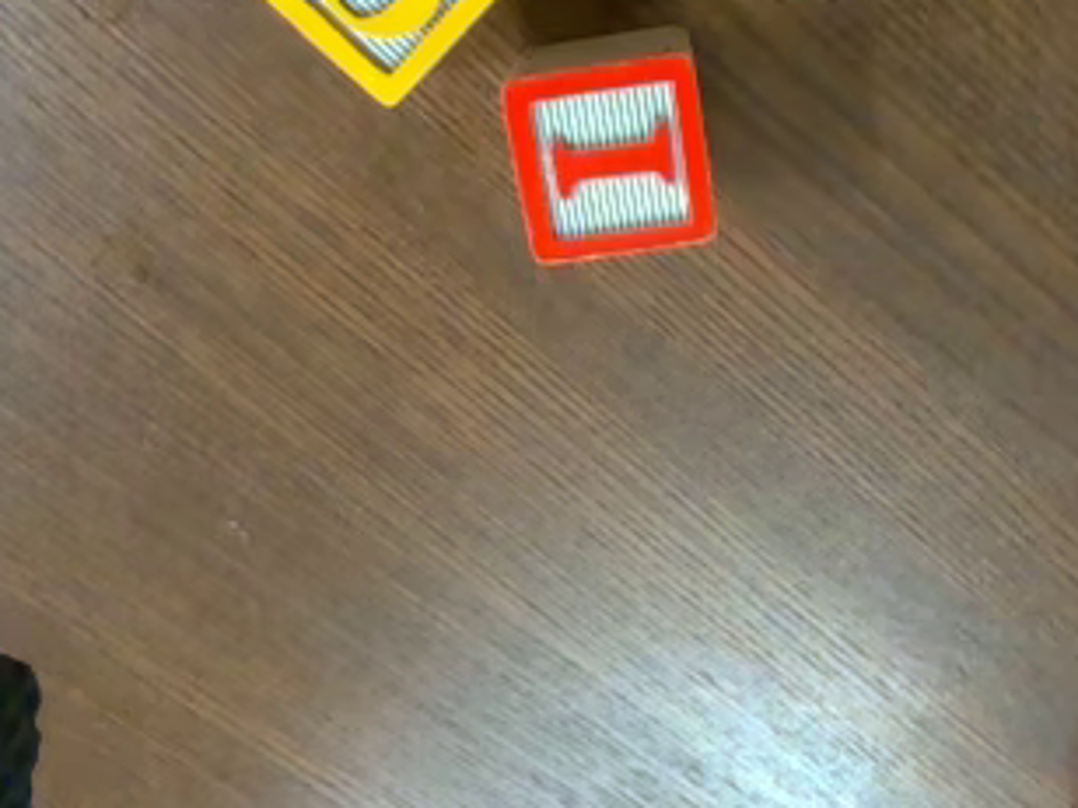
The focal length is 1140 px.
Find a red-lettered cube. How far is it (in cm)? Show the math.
Location: (603, 92)
Edge pixels: (516, 161), (703, 132)
Apparent size = sqrt((703 - 516)**2 + (161 - 132)**2) = 189 px
Physical size ~ 2.9 cm
Distance = focal length * physical size / apparent size = 1140 * 2.9 / 189 = 17.5 cm
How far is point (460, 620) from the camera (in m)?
0.245
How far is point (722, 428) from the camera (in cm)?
22.5
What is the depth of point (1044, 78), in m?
0.197
